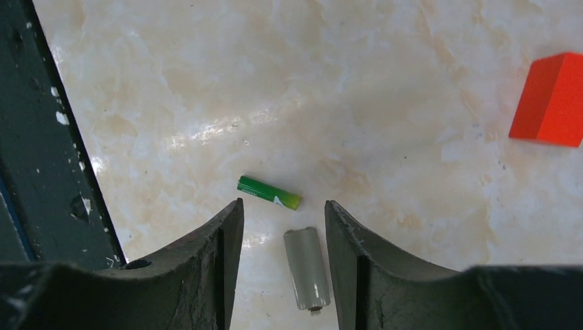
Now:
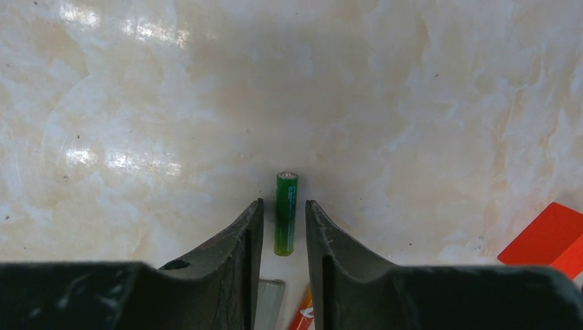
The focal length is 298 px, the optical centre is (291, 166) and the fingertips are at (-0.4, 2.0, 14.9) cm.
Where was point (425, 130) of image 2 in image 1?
[358, 64]
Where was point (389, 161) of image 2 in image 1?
[343, 99]
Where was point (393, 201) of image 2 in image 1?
[366, 127]
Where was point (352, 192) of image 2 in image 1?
[328, 136]
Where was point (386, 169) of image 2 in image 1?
[344, 106]
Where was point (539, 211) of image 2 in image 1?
[524, 76]
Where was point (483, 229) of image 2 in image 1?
[471, 116]
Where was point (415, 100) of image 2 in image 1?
[336, 47]
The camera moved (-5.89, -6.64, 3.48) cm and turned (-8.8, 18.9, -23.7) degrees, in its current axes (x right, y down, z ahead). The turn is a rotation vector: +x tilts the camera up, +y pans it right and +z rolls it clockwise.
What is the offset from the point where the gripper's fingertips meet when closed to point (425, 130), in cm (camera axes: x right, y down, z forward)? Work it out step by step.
Match in image 1: (358, 64)
Lens distortion: small
With the camera's turn undone = (358, 64) rotated by (8.8, -18.9, 23.7) degrees = (308, 33)
Shift in x = 308 − 425 = -117 px
Pixels from centre = 308 − 291 = 17 px
Depth = (focal length × move right − pixels from centre × move ahead) ÷ shift = (298 × (-5.89) − 17 × 3.48) ÷ (-117) = (-1755.22 − 59.16) ÷ (-117) = -1814.38 ÷ (-117) = 15.5 cm
Right of the camera = (x − centre x) × depth ÷ focal length = (425 − 291) × 15.5 ÷ 298 = 7.0 cm
Down from the camera = (y − centre y) × depth ÷ focal length = (130 − 166) × 15.5 ÷ 298 = -1.9 cm
Offset = (right, down, depth) − fingertips = (7.0, -1.9, 15.5) − (-0.4, 2.0, 14.9) = (7.4, -3.9, 0.6) cm
Between the fingers? no
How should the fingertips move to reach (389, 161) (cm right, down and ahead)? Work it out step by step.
Match in image 1: (343, 99)
Lens distortion: small
With the camera's turn undone = (343, 99) rotated by (8.8, -18.9, 23.7) degrees = (279, 59)
Shift in x = 279 − 389 = -110 px
Pixels from centre = 279 − 291 = -12 px
Depth = (focal length × move right − pixels from centre × move ahead) ÷ shift = (298 × (-5.89) − (-12) × 3.48) ÷ (-110) = (-1755.22 − (-41.76)) ÷ (-110) = -1713.46 ÷ (-110) = 15.6 cm
Right of the camera = (x − centre x) × depth ÷ focal length = (389 − 291) × 15.6 ÷ 298 = 5.1 cm
Down from the camera = (y − centre y) × depth ÷ focal length = (161 − 166) × 15.6 ÷ 298 = -0.3 cm
Offset = (right, down, depth) − fingertips = (5.1, -0.3, 15.6) − (-0.4, 2.0, 14.9) = (5.5, -2.3, 0.7) cm
Between the fingers? no
